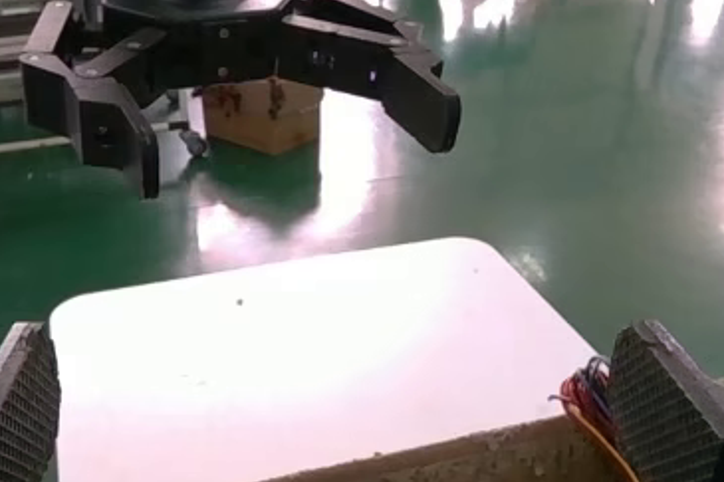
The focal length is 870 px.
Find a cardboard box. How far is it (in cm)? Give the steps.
Pixel: (262, 112)
Opposite edges: (203, 116), (320, 116)
Span in the image = 320 - 203 = 117 px
Physical span: about 45.8 cm
Distance from the camera = focal length * physical span / span in the image = 870 * 45.8 / 117 = 340.6 cm
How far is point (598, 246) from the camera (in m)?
2.576
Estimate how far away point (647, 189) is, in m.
2.865
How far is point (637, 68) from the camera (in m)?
3.806
